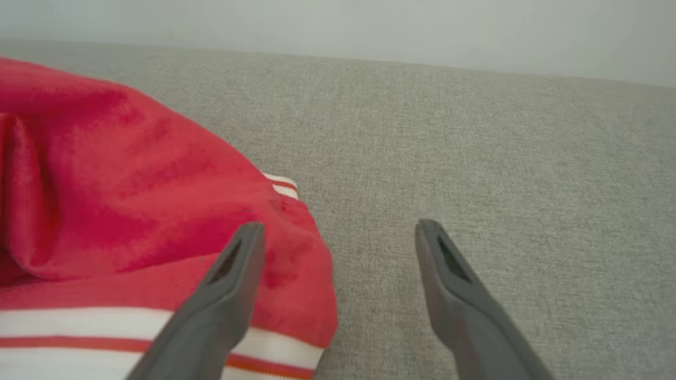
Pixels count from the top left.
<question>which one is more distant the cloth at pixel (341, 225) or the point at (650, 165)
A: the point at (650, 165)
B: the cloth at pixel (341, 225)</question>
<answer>A</answer>
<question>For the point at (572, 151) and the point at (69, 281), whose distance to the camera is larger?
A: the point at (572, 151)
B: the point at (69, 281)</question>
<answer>A</answer>
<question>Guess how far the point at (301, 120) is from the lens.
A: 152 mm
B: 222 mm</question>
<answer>B</answer>
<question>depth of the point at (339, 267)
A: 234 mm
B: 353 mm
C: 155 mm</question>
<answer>C</answer>
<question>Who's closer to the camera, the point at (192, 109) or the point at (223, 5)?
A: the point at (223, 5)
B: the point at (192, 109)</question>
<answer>B</answer>
